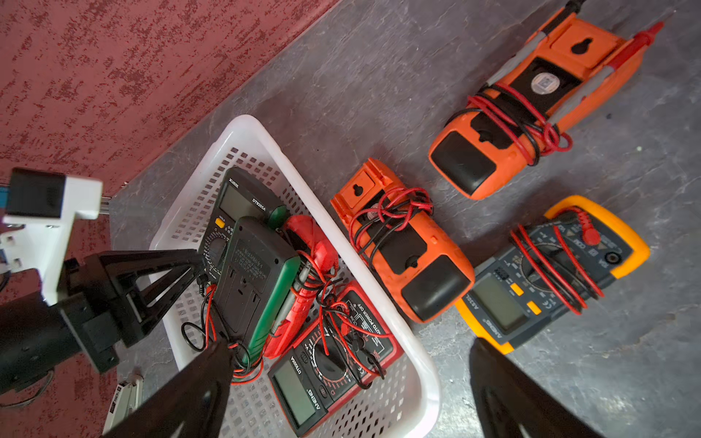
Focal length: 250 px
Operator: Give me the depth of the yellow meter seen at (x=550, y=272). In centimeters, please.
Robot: Roughly 20 centimeters.
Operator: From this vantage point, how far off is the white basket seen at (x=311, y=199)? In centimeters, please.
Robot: Roughly 24 centimeters.
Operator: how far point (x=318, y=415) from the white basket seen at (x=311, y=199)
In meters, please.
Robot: Roughly 0.23 meters.
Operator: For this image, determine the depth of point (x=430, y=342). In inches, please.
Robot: Roughly 11 inches.
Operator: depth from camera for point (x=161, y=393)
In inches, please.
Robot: Roughly 3 inches.
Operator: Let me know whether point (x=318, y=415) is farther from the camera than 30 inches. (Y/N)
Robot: N.
